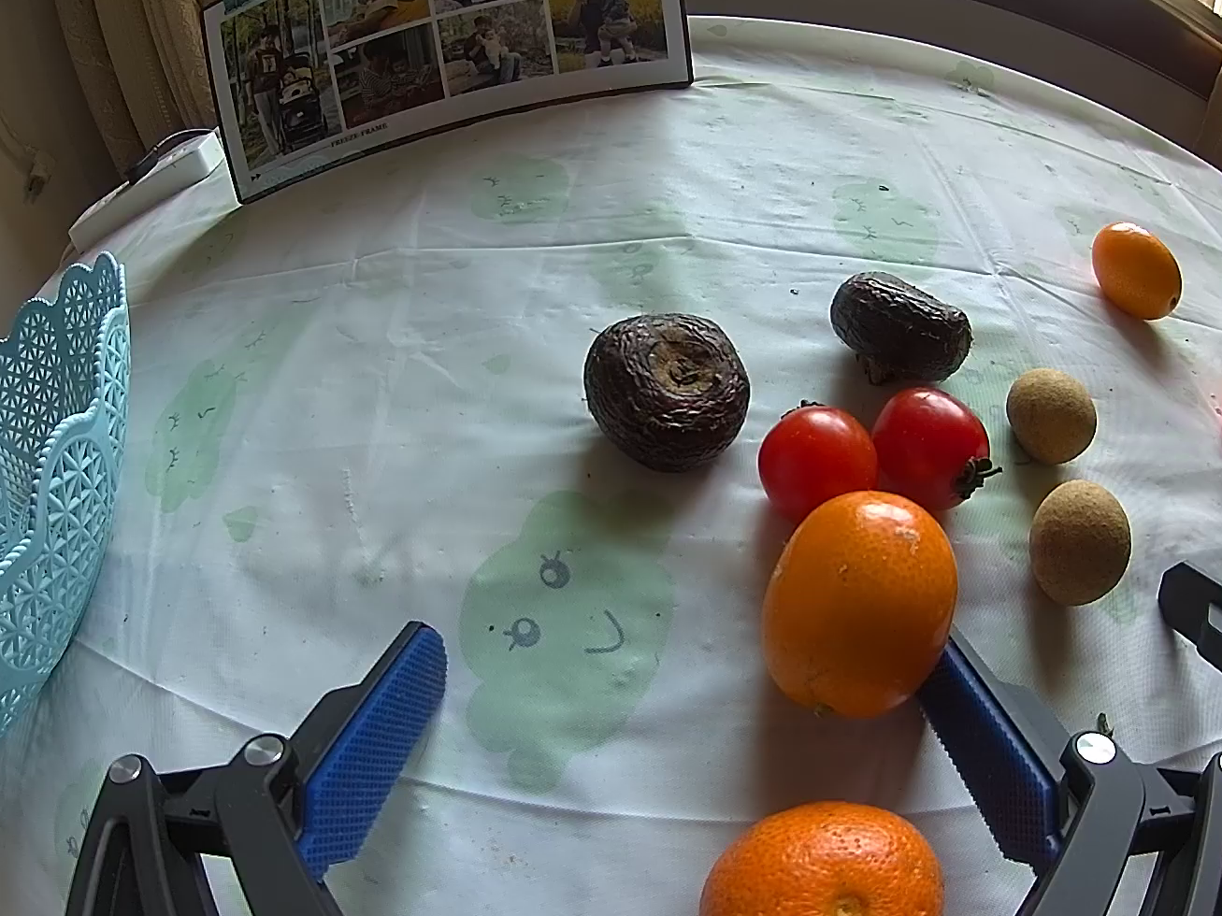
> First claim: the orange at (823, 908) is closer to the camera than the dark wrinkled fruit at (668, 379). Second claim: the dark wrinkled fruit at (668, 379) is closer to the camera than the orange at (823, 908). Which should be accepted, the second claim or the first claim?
The first claim.
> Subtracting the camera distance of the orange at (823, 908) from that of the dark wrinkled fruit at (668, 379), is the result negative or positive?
Positive.
